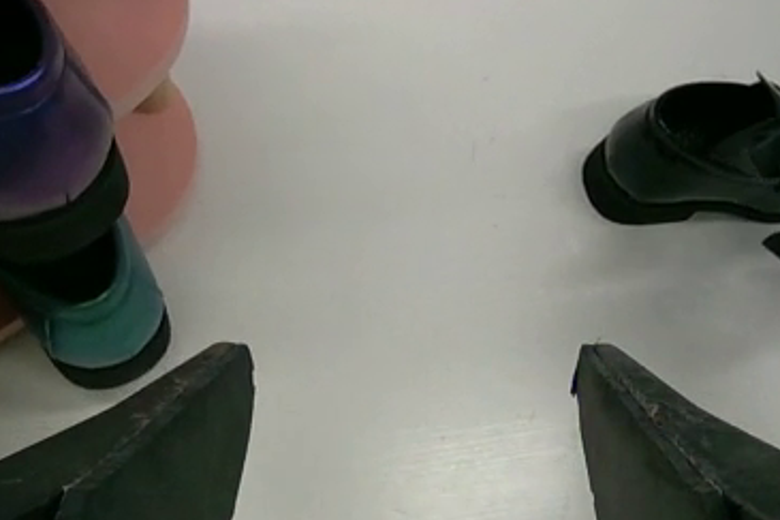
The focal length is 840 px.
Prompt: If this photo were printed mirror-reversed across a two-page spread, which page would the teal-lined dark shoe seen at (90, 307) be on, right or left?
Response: Right

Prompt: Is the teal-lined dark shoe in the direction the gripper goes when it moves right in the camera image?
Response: No

